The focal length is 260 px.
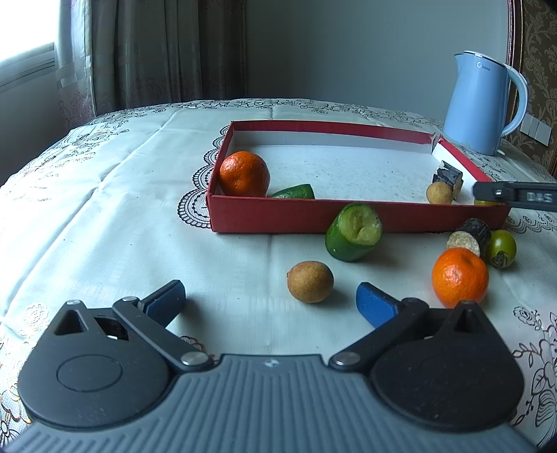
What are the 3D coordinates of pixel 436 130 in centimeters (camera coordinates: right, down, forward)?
(39.2, -21.8, 50.3)

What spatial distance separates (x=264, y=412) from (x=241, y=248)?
0.147 m

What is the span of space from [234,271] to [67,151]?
439 mm

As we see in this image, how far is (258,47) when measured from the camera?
1.084 meters

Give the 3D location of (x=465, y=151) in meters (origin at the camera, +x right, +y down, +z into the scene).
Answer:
(0.403, -0.146, 0.417)

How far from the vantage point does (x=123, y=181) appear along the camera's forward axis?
0.859ft

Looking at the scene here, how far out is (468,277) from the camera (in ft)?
0.416

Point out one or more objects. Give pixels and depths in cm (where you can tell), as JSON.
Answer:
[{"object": "patterned white tablecloth", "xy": [104, 216], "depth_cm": 21.1}, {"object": "blue kettle", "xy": [483, 101]}, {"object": "longan", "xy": [310, 282], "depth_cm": 13.9}, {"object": "green tomato", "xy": [501, 247]}, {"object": "red box", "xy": [278, 215], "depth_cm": 18.6}]

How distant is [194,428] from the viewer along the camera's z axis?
37 millimetres

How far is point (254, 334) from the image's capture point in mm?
132

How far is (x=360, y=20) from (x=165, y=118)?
1.021 m

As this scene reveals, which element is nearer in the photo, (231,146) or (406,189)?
(406,189)

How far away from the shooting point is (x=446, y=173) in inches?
9.52

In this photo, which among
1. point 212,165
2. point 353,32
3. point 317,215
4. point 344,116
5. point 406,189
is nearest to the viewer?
point 317,215

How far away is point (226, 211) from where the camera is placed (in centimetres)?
18.4

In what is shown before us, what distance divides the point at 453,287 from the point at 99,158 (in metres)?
0.439

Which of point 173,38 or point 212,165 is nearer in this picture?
point 212,165

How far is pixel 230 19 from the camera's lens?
970 millimetres
